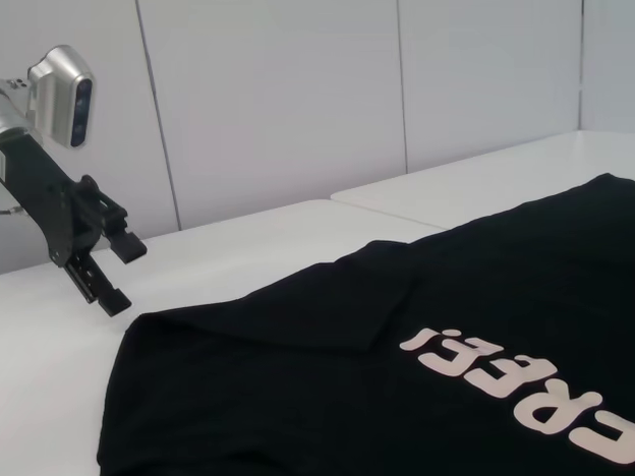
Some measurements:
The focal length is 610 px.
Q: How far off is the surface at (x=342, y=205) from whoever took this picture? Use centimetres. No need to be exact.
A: 87
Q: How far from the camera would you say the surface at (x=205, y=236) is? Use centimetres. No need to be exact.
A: 79
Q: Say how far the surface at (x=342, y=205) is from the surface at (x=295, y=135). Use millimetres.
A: 147
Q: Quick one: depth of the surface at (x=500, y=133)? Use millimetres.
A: 1123
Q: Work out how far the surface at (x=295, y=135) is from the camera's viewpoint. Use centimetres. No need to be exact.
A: 94
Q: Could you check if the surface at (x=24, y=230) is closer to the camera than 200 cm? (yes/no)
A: Yes
